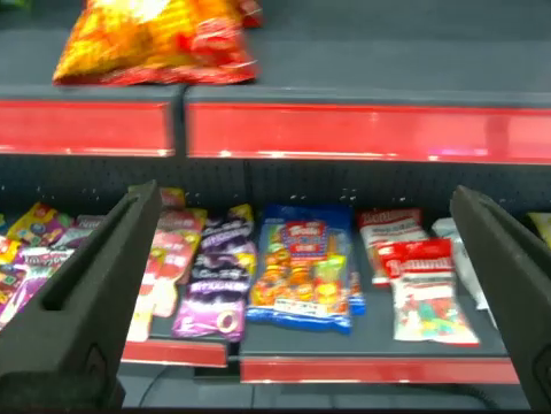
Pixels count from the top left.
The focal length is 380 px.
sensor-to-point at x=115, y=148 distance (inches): 10
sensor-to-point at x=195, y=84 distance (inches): 10
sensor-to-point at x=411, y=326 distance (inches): 19
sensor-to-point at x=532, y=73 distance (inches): 10
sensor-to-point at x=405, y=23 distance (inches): 13
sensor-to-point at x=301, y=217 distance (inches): 23
